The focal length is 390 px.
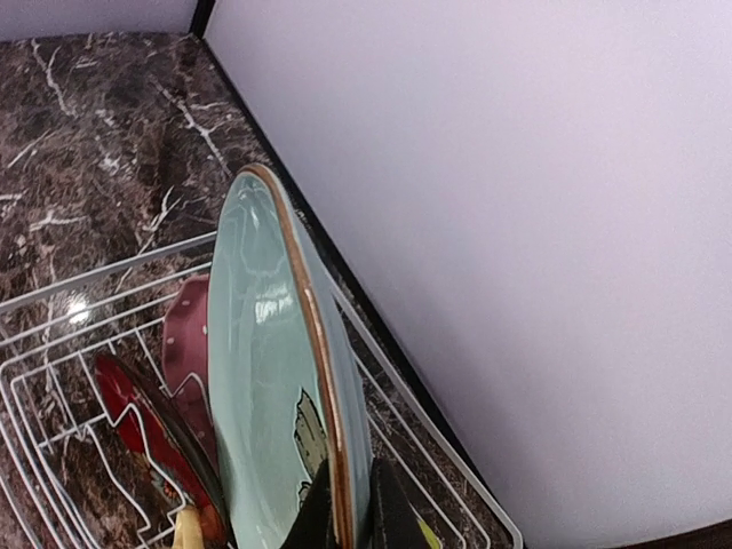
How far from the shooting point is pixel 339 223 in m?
0.554

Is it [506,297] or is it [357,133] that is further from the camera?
[357,133]

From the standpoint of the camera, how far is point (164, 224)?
0.425 m

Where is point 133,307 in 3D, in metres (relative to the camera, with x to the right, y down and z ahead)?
(-0.227, 0.032, 0.356)

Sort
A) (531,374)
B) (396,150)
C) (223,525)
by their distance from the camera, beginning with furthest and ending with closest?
(396,150) > (531,374) > (223,525)

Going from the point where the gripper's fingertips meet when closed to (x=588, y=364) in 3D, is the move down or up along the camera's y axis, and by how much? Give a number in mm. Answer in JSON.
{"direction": "down", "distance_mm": 37}

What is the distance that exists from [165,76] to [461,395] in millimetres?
692

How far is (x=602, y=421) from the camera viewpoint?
0.338 meters

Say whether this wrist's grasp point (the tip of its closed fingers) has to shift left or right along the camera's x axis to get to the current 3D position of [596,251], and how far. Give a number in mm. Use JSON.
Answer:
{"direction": "right", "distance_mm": 223}

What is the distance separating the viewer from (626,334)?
308 mm

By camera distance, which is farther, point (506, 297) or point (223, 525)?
point (506, 297)

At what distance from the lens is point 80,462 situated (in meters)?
0.253

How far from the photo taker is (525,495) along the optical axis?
422 mm

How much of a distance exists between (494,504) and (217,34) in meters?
0.972

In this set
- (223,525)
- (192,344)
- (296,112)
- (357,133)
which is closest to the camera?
(223,525)

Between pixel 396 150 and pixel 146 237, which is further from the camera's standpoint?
pixel 396 150

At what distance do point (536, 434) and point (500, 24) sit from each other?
448mm

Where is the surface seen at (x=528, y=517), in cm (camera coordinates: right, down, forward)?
(23.4, 32.5, 42.4)

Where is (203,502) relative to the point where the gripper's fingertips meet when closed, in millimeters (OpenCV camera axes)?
(-101, 98, 124)

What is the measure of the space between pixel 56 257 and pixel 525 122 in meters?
0.498

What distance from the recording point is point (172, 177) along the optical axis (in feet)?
1.528

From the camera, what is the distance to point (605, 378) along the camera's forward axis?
33.0 cm

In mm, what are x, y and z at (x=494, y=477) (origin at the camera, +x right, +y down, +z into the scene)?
(185, 267, 452)

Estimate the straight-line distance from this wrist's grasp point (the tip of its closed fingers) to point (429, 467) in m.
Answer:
0.381

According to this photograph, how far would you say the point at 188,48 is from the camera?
0.651 meters

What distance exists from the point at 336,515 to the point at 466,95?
403 millimetres

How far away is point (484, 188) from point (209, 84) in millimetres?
524
